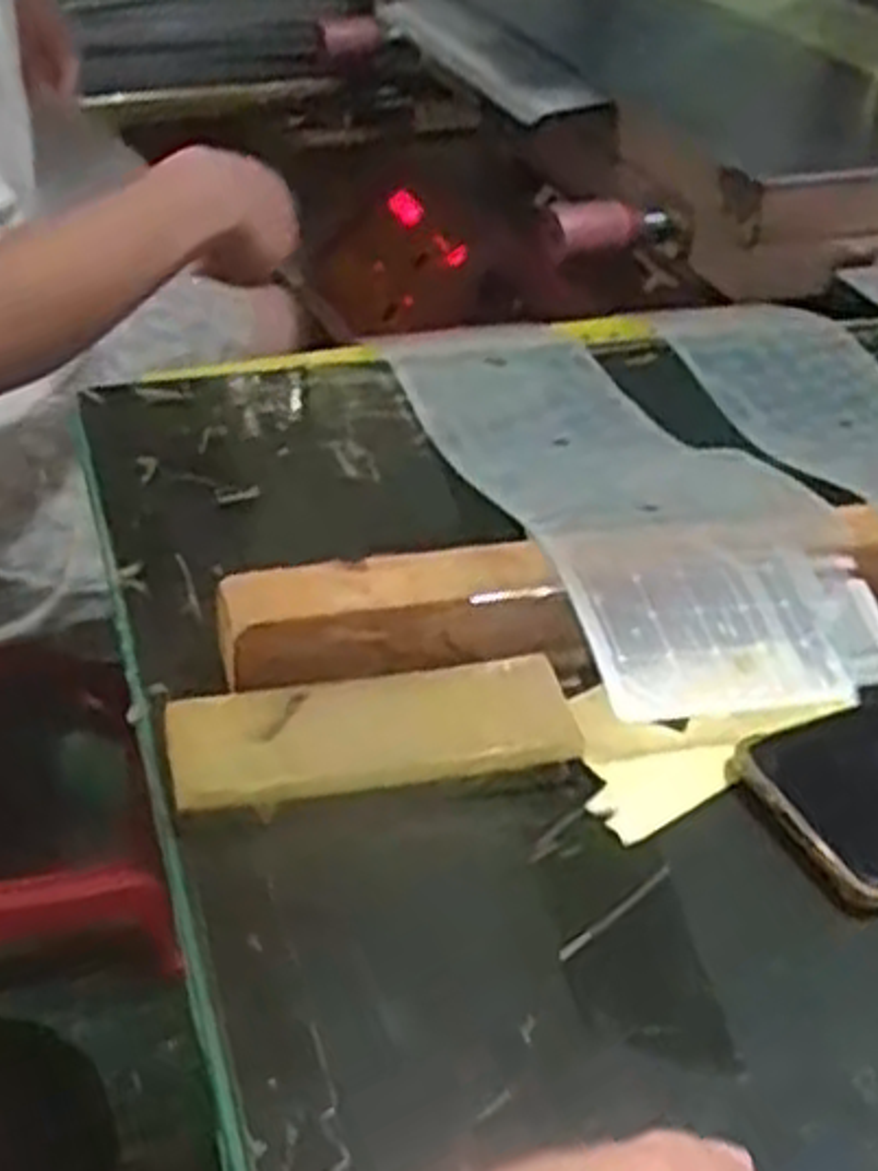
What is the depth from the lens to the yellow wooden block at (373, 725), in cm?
49.7
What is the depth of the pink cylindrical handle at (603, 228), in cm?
98.7
